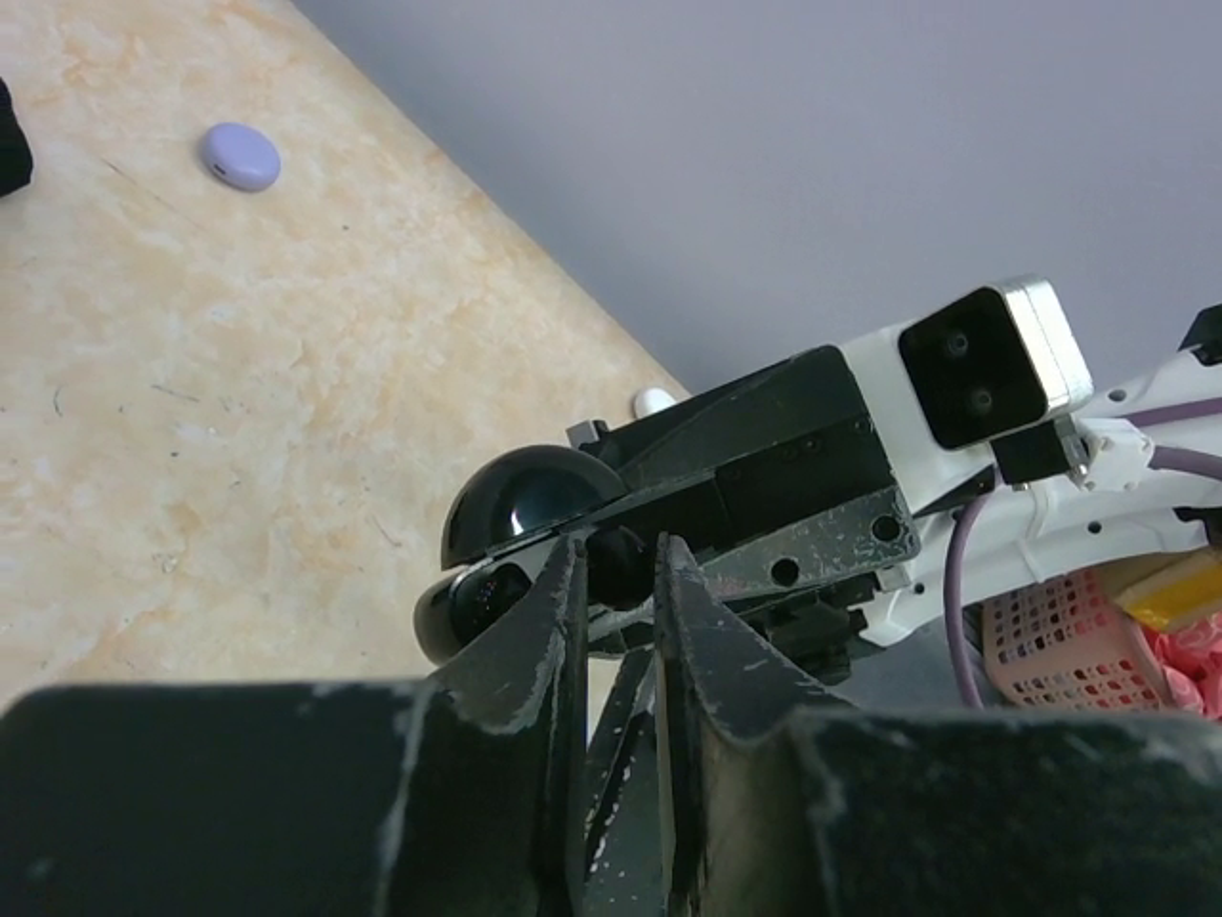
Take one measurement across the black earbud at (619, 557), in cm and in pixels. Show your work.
Physical size ~ 1.7 cm
Edge pixels: (615, 608), (622, 528)
Size in pixels = sqrt((622 - 615)**2 + (608 - 528)**2) = 80 px
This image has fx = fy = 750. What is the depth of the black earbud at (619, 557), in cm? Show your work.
Distance = focal length * physical size / size in pixels = 750 * 1.7 / 80 = 15.9 cm
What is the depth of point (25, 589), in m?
0.333
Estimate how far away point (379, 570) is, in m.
0.448
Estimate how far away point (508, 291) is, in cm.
65.1
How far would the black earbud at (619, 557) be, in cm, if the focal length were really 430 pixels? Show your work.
Distance = focal length * physical size / size in pixels = 430 * 1.7 / 80 = 9.1 cm
